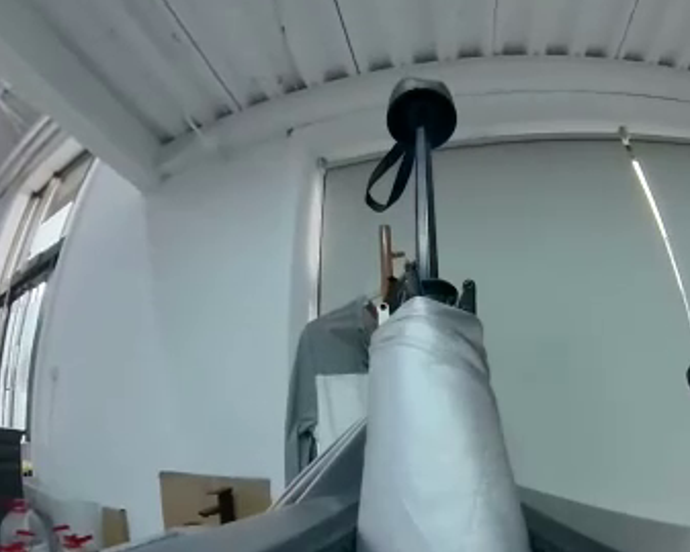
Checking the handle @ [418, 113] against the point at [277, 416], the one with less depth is the handle @ [418, 113].
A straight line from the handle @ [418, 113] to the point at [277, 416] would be 1.17 meters long.
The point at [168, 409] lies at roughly 1.33 meters from the camera.
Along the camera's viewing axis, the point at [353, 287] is 1.45 meters out.
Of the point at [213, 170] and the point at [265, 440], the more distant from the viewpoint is the point at [213, 170].
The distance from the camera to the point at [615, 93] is 1.20 meters.
